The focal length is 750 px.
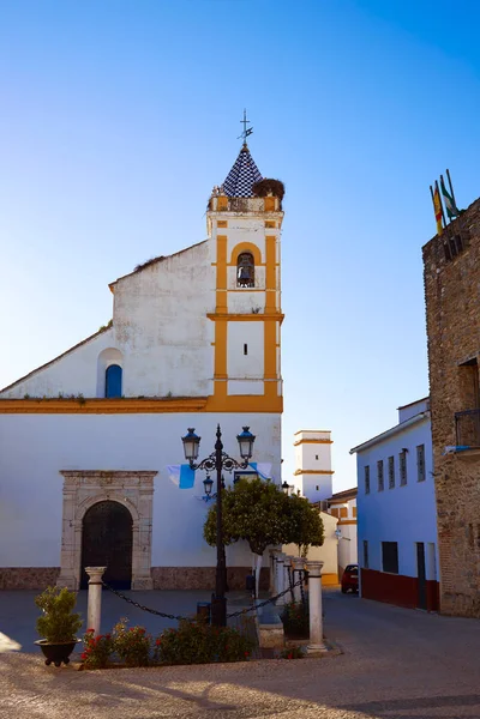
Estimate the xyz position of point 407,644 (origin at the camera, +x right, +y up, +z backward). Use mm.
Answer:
(2528, -4304, -11328)

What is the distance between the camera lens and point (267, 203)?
2588 centimetres

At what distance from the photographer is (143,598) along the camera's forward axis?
20.1m

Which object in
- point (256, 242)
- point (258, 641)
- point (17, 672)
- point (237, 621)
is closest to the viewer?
point (17, 672)

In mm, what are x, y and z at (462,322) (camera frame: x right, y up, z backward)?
(4637, 762, -15625)

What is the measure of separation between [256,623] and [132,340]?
13255 millimetres

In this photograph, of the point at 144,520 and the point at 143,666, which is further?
the point at 144,520

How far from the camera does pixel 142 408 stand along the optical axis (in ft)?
78.5

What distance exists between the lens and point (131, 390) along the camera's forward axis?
24.3 m

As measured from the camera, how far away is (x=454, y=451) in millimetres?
15008

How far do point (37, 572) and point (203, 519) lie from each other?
5252mm

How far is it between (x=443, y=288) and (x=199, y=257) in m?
10.6

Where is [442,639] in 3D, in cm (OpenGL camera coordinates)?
(315, -437, -1170)

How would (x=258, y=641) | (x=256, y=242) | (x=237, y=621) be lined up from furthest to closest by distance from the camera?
(x=256, y=242) > (x=237, y=621) > (x=258, y=641)

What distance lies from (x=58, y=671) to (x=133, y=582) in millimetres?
13418

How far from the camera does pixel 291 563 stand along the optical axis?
49.7 feet

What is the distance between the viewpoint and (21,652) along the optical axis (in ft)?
36.6

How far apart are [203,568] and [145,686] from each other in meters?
14.4

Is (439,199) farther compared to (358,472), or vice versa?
(358,472)

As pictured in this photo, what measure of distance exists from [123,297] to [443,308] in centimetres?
1202

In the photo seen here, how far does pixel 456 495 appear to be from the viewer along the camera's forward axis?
15.8 metres

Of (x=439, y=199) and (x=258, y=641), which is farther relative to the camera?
(x=439, y=199)

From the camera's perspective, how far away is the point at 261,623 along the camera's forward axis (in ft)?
37.3
